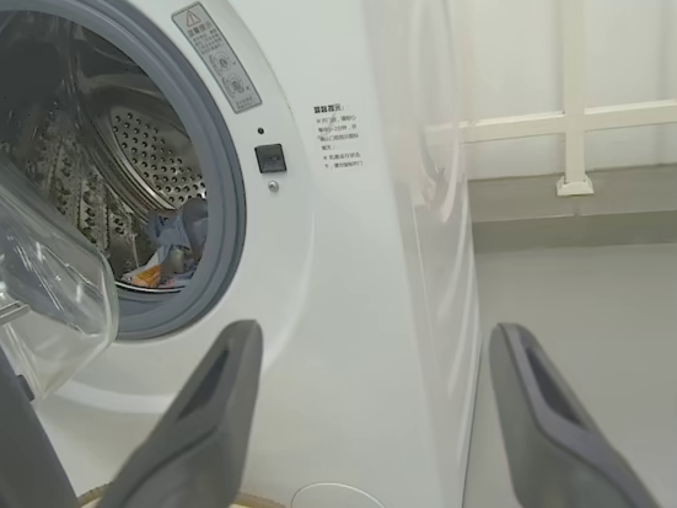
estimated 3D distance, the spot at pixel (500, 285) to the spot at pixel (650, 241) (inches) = 12
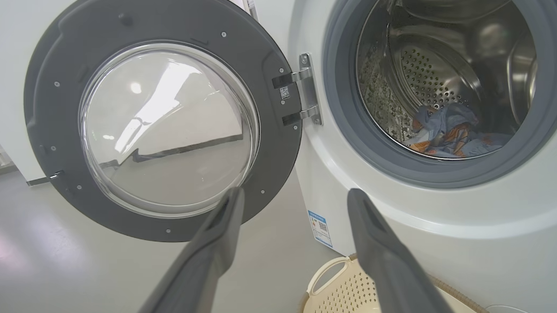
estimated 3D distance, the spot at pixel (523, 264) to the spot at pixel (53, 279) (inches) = 49
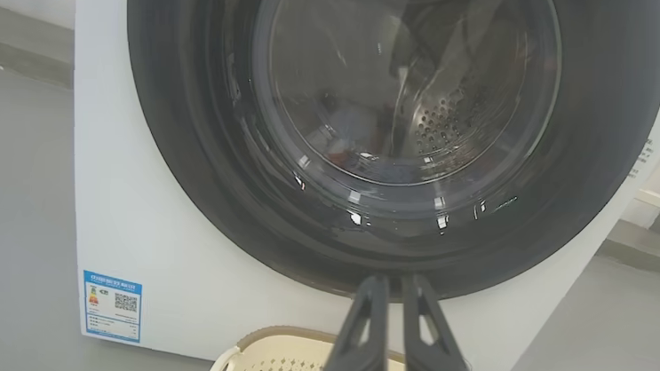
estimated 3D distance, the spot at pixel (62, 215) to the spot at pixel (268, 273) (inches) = 18
